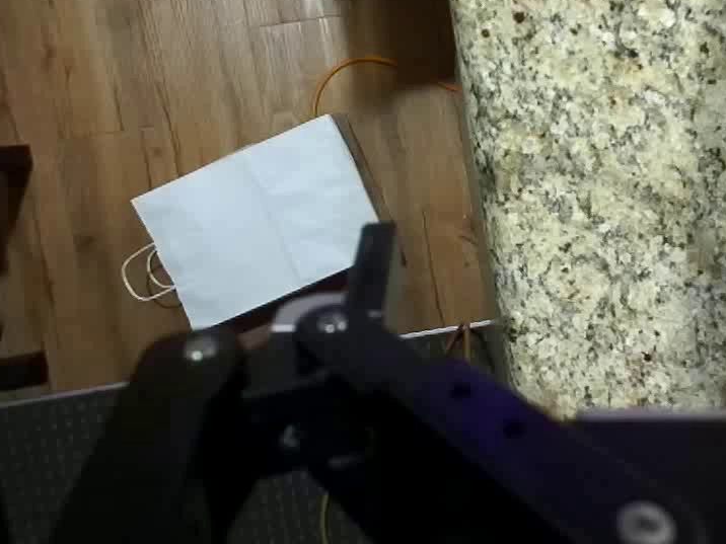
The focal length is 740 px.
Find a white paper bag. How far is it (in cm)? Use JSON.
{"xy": [260, 220], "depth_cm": 120.5}
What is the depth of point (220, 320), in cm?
121.0
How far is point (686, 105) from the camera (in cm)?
44.8
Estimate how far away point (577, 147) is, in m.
0.447
